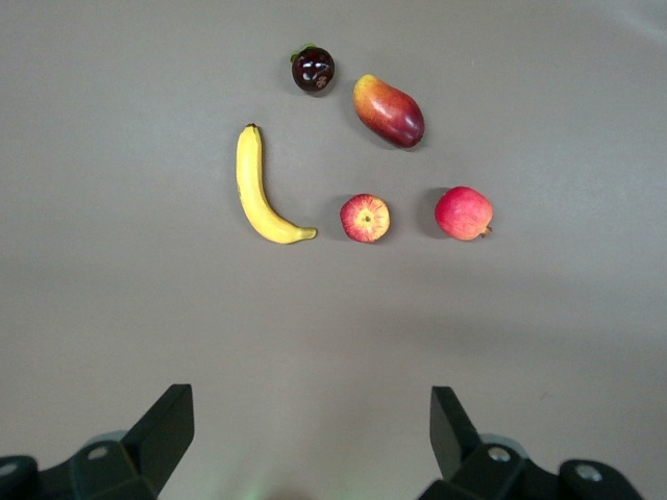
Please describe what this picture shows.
Several pieces of fruit, or realistic models of them, are spread out on a plain grey surface, with two black gripper fingers visible at the bottom.
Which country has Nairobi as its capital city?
Nairobi is the capital city of Kenya.
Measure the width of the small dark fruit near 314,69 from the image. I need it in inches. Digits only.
2.4
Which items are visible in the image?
Banana, mango, apple, pinkish-red round fruit, dark round fruit, and black gripper fingers.
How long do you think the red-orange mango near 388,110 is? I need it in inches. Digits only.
4.7
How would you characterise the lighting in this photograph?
The lighting is fairly soft and even, with faint shadows beside the objects.
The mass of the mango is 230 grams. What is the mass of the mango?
The mass of the mango is 230 grams.
